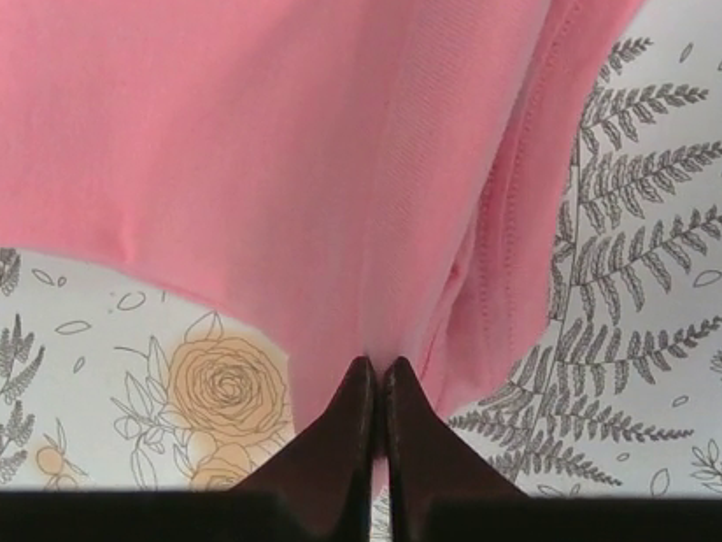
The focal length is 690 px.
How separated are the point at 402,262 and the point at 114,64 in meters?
0.104

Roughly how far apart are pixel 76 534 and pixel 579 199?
0.600ft

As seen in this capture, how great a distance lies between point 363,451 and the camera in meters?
0.095

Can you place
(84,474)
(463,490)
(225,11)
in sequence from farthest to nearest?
(84,474)
(225,11)
(463,490)

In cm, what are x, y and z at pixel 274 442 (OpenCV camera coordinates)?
(-3.0, 5.9, 23.6)

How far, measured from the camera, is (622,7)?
0.581ft

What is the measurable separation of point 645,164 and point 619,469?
98 millimetres

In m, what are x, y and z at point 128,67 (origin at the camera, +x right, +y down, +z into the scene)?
(-0.063, -0.055, 0.189)

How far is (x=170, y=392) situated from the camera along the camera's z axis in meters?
0.237

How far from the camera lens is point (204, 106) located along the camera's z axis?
193 mm

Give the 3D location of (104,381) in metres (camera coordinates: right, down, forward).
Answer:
(-0.089, 0.038, 0.240)

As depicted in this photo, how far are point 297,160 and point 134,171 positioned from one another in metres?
0.048

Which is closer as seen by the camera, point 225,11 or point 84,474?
point 225,11

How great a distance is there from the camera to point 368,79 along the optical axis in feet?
0.573

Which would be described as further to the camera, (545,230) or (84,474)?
(84,474)

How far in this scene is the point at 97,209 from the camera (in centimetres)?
20.3

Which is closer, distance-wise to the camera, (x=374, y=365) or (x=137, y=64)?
(x=374, y=365)

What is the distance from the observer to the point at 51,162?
0.645ft

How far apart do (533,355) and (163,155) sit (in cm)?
12.5

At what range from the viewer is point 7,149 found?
0.192m

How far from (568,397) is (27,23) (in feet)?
0.612

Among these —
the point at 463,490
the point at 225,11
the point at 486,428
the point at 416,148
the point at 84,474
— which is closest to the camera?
the point at 463,490

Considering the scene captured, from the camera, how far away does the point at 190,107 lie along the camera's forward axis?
193 mm
